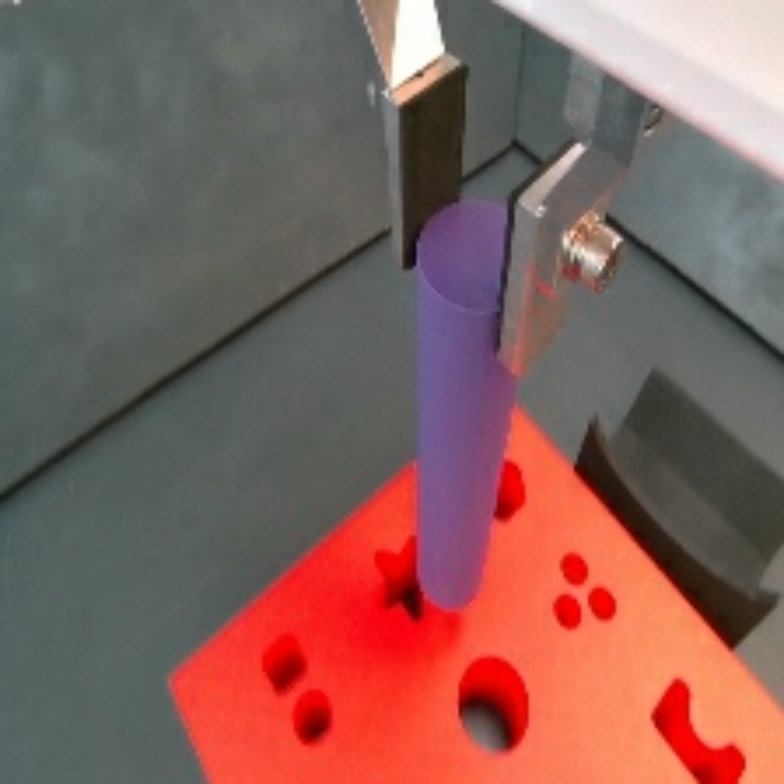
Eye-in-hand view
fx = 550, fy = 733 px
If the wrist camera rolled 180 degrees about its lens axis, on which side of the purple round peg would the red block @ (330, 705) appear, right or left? right
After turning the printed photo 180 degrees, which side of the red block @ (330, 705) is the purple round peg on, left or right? left
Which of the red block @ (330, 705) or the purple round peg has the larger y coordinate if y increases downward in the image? the red block
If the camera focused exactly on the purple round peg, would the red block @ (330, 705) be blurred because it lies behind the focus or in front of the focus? behind the focus
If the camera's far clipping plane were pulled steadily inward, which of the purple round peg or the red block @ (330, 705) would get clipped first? the red block
